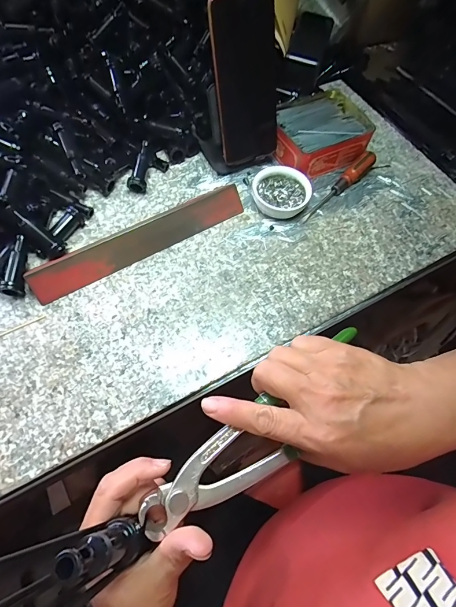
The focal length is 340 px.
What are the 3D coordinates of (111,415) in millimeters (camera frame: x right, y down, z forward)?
(-109, 105, 323)

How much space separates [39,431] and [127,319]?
13.1cm

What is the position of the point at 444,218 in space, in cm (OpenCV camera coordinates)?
(29.3, -11.5, 46.4)

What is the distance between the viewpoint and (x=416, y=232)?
0.448 meters

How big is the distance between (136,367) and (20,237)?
0.198 meters

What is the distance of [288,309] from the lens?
38.5cm

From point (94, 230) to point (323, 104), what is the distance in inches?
14.81

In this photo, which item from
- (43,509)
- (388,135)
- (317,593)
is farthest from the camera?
(43,509)

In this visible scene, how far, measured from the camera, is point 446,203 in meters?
0.476

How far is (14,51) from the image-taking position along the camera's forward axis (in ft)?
1.373

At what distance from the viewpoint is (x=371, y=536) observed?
0.254 meters

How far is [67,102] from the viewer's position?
1.453 feet

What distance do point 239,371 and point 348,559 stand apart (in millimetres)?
172

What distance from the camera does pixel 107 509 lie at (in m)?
0.217

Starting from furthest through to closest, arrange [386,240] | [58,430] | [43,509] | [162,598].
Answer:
[43,509] → [386,240] → [58,430] → [162,598]

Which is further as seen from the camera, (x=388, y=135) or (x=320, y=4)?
(x=320, y=4)

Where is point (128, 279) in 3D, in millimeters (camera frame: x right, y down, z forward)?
(-113, -27, 390)

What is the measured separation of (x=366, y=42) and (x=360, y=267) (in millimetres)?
549

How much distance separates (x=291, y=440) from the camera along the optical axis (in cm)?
21.9

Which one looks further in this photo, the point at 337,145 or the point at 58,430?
the point at 337,145

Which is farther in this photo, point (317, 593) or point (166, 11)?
point (166, 11)

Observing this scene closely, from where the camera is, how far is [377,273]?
41.4cm

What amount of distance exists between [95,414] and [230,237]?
0.248 m
